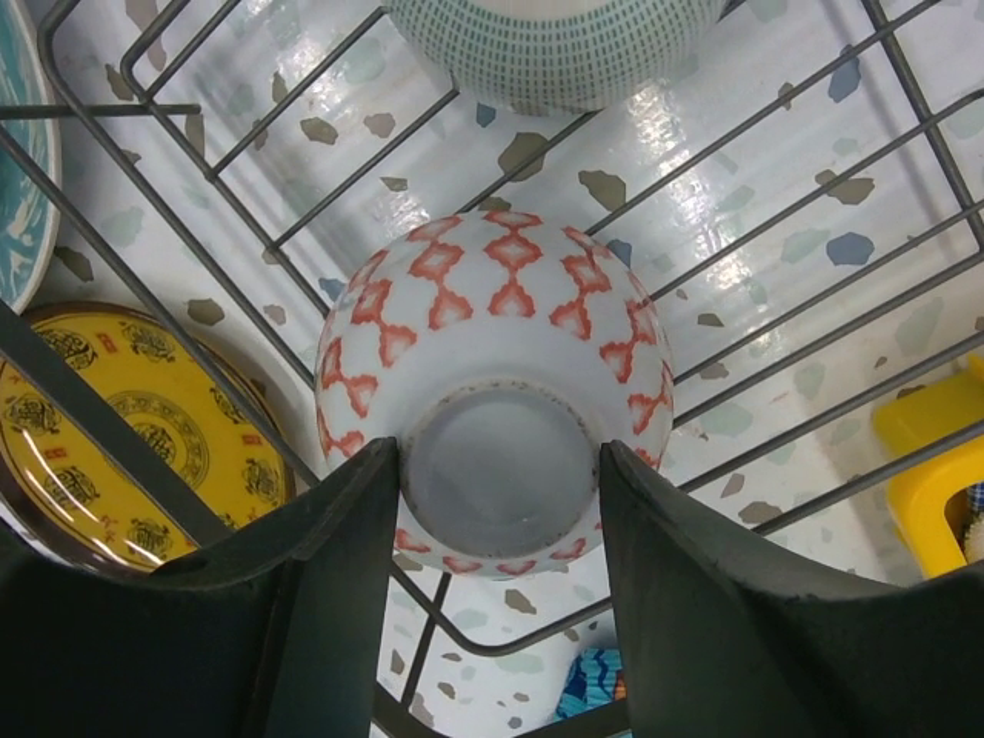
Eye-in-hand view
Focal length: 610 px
**How far apart are the jaw tips and the patterned bowl near [472, 334]?**
about 29 millimeters

**The yellow bin near [927, 498] sits on which side of the fingers, left or right?**
right

**How far does the arm still need to advance before the fingertips are even with the yellow bin near [927, 498]?**
about 5 millimeters

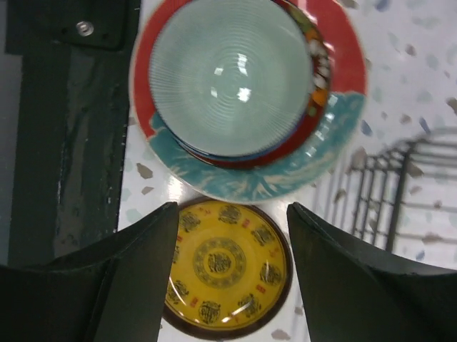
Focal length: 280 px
**How far apart are the jaw tips and the patterned bowl near [230, 70]?**
about 112 millimeters

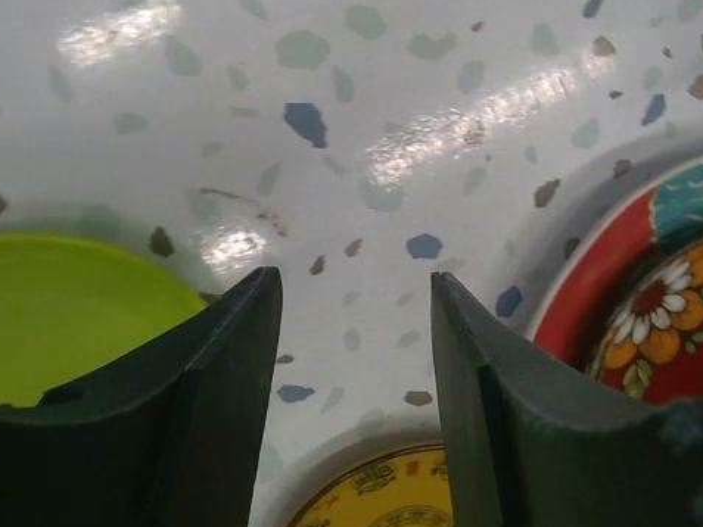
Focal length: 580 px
**How far apart are the jaw tips and the green bowl near [12, 314]?**
about 149 millimeters

